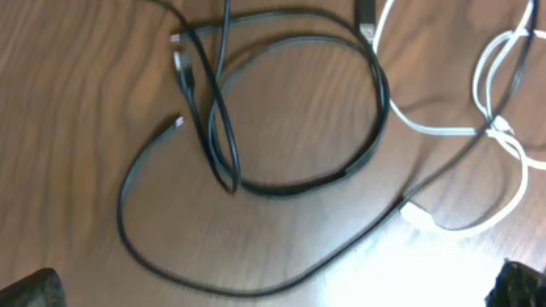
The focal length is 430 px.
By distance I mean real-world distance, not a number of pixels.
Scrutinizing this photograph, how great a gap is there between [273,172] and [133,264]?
148 mm

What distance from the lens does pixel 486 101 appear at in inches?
14.37

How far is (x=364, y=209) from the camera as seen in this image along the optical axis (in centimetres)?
37.3

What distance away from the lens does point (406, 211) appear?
0.373 meters

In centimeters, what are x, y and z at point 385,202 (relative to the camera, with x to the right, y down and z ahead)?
(9.8, 4.3, 37.3)

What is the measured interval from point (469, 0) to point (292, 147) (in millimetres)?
192

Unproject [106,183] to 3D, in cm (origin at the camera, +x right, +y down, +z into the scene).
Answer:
(-14.2, 2.5, 36.3)

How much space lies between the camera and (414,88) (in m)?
0.362

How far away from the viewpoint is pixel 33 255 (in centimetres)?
36.8

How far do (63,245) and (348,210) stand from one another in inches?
9.85

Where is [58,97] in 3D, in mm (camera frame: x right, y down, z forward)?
(-180, -47, 354)

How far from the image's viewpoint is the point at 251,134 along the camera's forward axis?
36.2 centimetres

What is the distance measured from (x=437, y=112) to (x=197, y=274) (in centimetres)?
25.2

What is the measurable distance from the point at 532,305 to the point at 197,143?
30.5 cm

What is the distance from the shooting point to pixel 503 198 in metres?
0.375

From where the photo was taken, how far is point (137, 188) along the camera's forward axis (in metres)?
0.364

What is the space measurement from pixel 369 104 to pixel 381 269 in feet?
0.482

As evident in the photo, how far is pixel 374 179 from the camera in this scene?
0.370 meters
